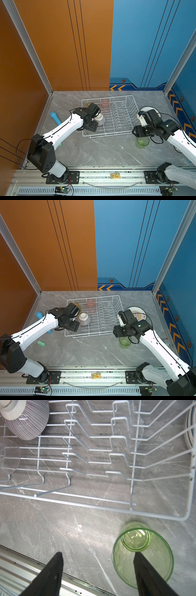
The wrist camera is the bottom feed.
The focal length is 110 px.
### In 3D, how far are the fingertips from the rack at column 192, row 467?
13.1 centimetres.

